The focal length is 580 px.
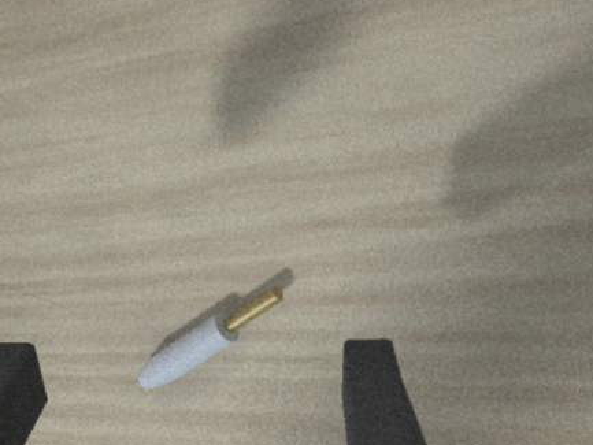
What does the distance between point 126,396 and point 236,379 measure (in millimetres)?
36

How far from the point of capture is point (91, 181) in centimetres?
15.4

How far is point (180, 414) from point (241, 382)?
23mm

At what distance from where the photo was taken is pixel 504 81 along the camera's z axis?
0.388 feet

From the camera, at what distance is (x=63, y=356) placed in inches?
6.79

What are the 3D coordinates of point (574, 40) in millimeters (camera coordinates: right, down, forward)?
(54, -36, 113)

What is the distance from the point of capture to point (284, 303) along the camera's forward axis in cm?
14.6

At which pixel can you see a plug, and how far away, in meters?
(204,341), 0.146 meters

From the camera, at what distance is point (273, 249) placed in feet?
0.470

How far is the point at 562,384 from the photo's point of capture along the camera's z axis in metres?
0.131

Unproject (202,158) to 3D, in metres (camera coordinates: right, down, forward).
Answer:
(-0.023, -0.016, 0.142)

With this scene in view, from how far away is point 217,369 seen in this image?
0.158 metres

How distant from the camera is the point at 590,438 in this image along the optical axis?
0.133 meters
